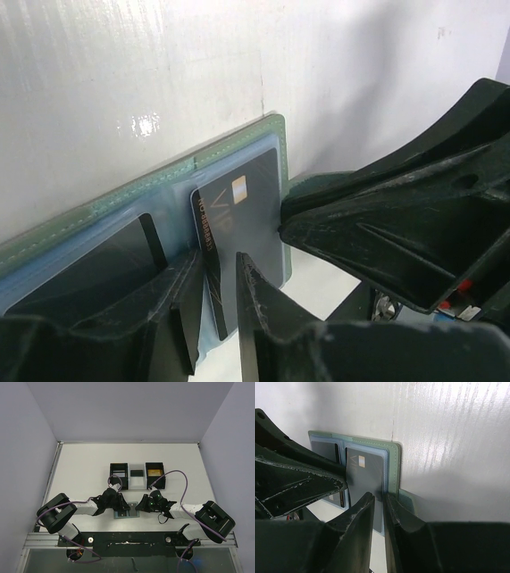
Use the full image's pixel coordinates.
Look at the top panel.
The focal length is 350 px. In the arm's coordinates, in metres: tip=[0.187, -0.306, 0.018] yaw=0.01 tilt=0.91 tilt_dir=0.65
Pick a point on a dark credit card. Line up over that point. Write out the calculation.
Dark credit card: pixel (246, 209)
Going straight down, the gripper lands at: (208, 251)
Offset right in the picture ≈ 0.024 m
Offset up in the picture ≈ 0.012 m
Picture right, in the arm's axes = (cos(yaw), sin(yaw)) = (cos(0.01), sin(0.01)) = (1.000, 0.010)
Picture up, in the arm's axes = (-sin(yaw), cos(yaw)) = (-0.010, 1.000)
Move = offset right × picture right + offset up × picture up = 0.024 × (1.000, 0.010) + 0.012 × (-0.010, 1.000) = (0.024, 0.012) m
New position = tip + move = (0.187, -0.306) + (0.024, 0.012) = (0.211, -0.294) m
Length of the move = √(0.024² + 0.012²) = 0.027 m
Lined up before moving (within 0.02 m)? 0.027 ≥ 0.02, so no
